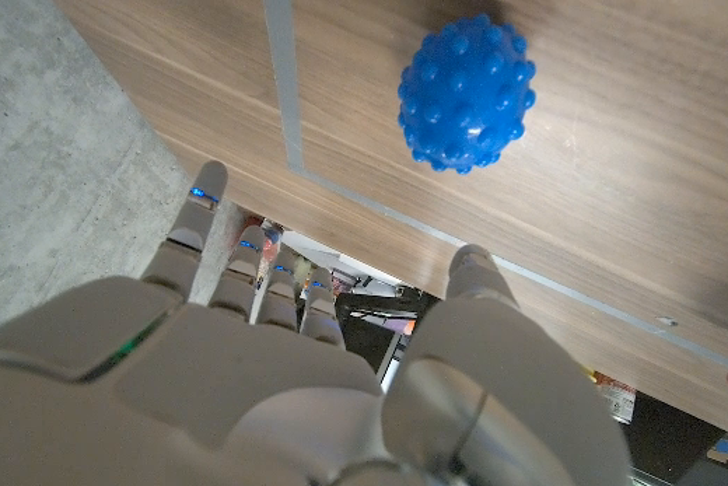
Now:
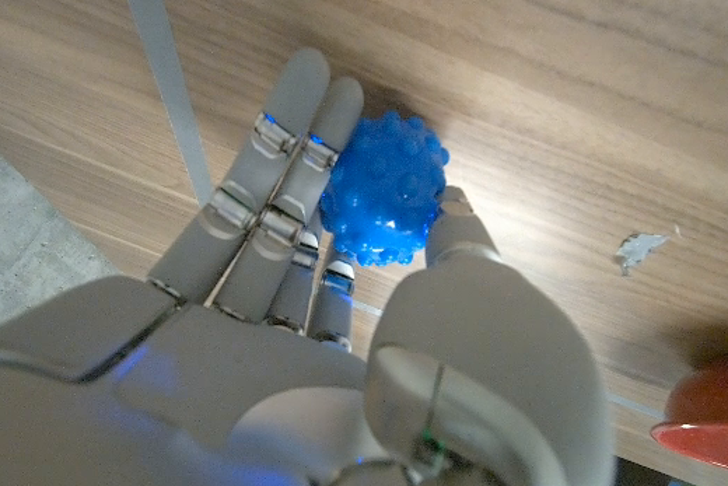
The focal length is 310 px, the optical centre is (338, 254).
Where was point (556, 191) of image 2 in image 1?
[695, 101]
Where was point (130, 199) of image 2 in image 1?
[215, 109]
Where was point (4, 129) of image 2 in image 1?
[107, 35]
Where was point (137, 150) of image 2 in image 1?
[229, 56]
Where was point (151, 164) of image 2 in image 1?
[240, 71]
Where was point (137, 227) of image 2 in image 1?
[218, 139]
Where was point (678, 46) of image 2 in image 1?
out of view
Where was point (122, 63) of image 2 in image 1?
out of view
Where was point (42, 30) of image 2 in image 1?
out of view
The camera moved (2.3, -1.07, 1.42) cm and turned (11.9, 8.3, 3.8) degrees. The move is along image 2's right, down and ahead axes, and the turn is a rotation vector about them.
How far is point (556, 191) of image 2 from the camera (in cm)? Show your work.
Same point in image 1: (695, 101)
Lens distortion: small, but non-square pixels can throw off triangulation
Depth by eye: about 15.3 cm
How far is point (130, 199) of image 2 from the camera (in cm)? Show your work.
Same point in image 1: (215, 109)
Lens distortion: small, but non-square pixels can throw off triangulation
Depth by eye: about 29.7 cm
